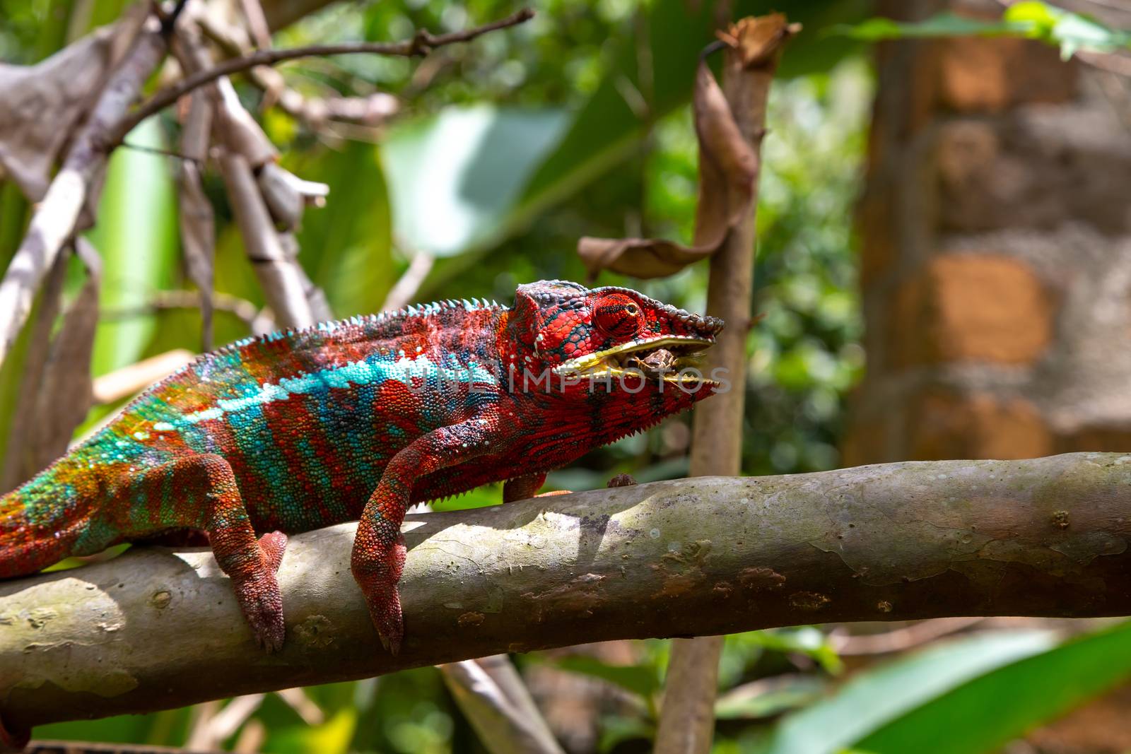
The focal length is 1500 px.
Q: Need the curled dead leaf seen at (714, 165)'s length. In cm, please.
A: 8.6
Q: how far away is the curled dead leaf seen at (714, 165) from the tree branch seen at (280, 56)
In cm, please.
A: 13.2
